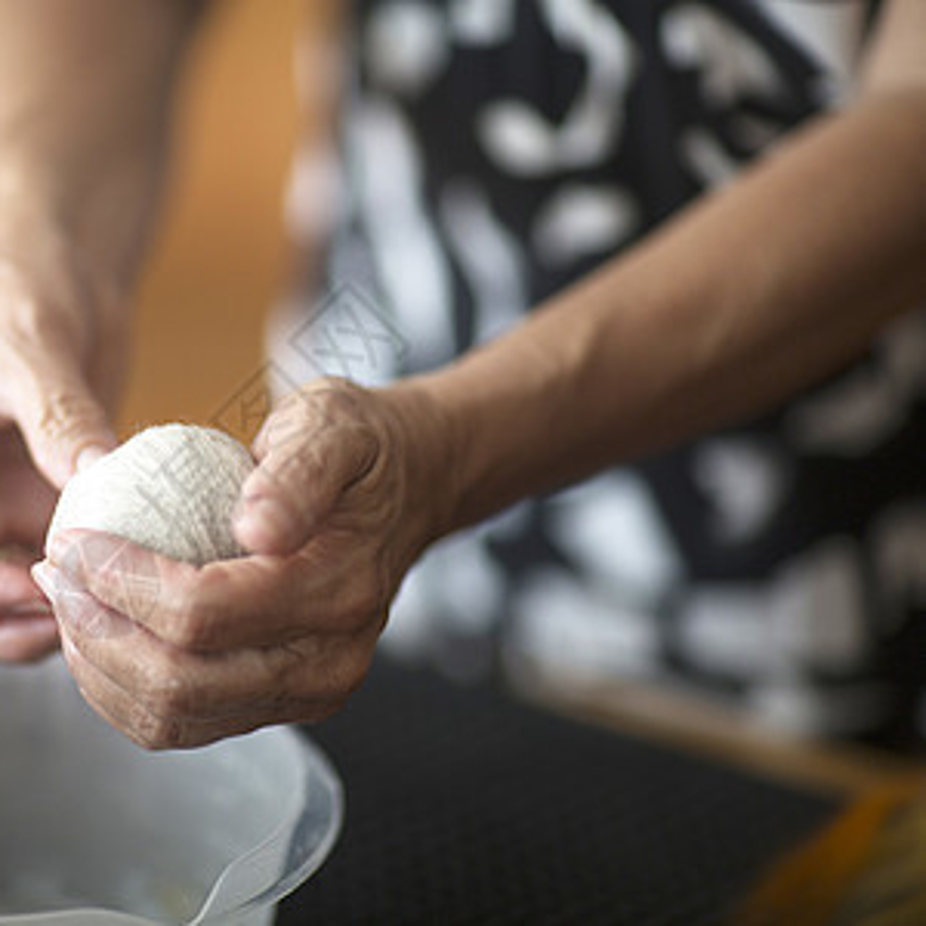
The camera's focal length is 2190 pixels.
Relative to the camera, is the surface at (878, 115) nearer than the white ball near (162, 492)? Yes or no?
no
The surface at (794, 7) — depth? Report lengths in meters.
0.880 m
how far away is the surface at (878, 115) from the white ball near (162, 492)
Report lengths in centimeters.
31.3 cm
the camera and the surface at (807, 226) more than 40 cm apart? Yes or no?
yes
